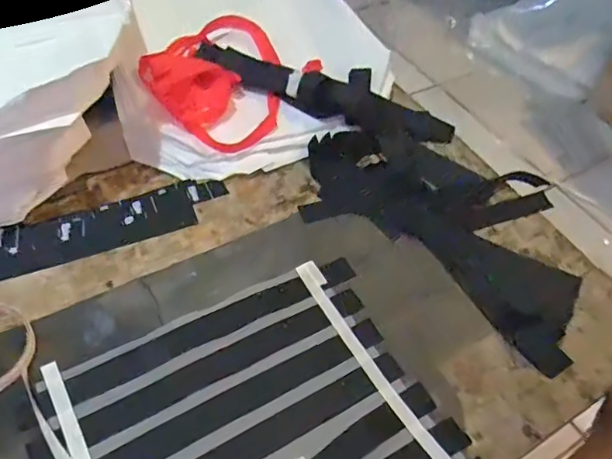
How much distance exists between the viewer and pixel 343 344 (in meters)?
0.469

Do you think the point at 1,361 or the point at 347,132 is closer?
the point at 1,361

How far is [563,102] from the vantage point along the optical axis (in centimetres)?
142.2

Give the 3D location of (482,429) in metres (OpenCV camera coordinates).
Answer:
(0.141, 0.161, 0.422)

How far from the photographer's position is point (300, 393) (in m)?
0.457

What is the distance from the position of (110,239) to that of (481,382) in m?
0.377

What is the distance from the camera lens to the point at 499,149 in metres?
1.306

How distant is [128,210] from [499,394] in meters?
0.398

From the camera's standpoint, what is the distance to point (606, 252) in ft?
3.712

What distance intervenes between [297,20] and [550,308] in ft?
1.600

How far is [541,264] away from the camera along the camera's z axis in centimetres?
53.1

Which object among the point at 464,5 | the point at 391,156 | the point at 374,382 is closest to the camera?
the point at 374,382

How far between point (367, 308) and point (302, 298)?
6.2 centimetres

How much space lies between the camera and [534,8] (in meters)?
1.671

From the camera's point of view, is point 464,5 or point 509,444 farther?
point 464,5

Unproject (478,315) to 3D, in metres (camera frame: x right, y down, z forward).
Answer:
(0.161, 0.081, 0.491)

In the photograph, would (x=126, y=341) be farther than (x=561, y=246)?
No

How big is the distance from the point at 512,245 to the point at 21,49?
1.683ft

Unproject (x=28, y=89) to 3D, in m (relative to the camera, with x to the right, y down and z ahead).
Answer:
(-0.244, -0.123, 0.443)

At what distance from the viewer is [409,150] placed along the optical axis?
61.7 cm

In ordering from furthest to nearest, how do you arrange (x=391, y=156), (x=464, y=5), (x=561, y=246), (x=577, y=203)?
(x=464, y=5), (x=577, y=203), (x=391, y=156), (x=561, y=246)

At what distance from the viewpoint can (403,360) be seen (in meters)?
0.458

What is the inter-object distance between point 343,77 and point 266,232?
237 millimetres
